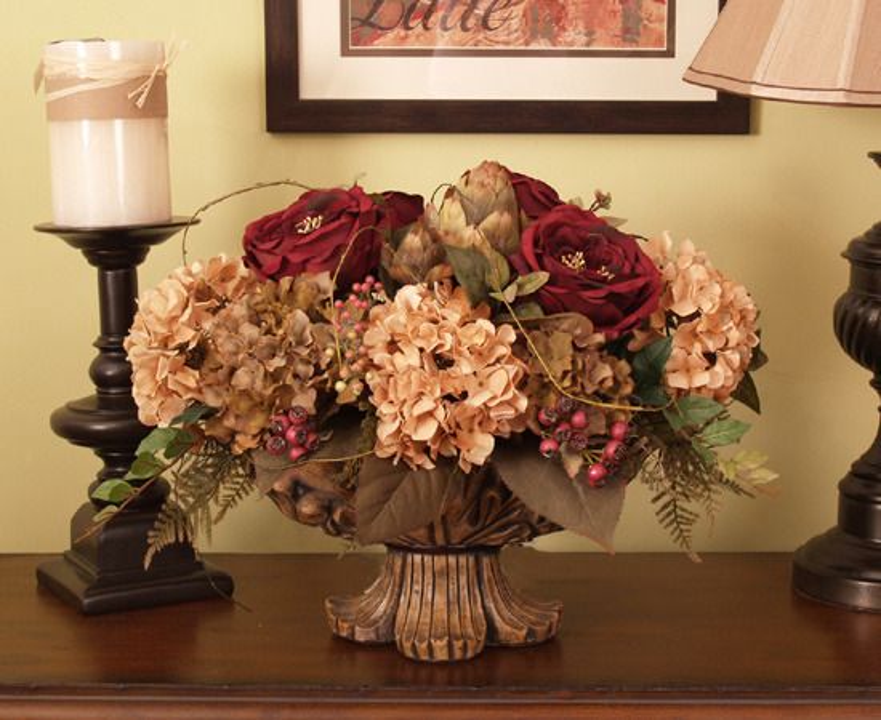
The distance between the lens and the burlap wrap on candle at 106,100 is 181 cm.
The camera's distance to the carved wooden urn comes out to 173 cm.
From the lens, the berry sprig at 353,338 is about 163 cm away.
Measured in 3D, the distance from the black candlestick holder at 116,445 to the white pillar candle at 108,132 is 26 cm.
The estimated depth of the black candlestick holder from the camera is 186 cm.
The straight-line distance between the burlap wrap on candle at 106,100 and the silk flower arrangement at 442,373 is 41 cm.
